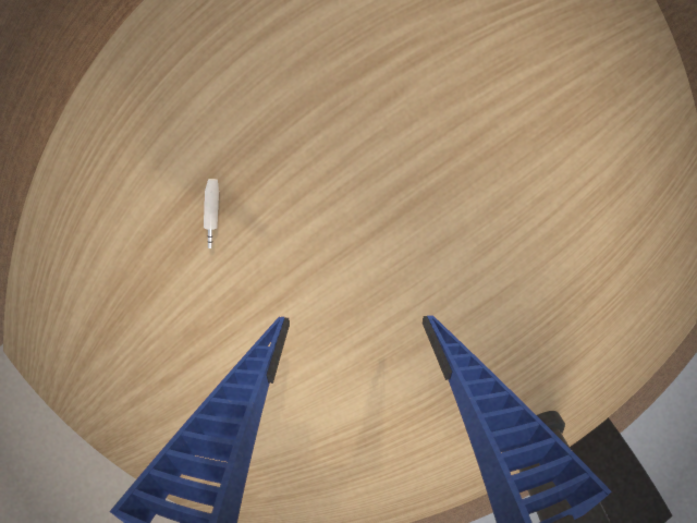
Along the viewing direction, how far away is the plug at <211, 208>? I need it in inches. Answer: 6.2 inches.
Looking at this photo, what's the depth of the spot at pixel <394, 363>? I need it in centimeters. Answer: 21.6 centimeters.
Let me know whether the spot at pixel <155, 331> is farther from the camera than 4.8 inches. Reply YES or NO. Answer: YES.
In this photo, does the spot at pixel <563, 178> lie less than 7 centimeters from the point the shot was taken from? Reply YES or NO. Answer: NO.
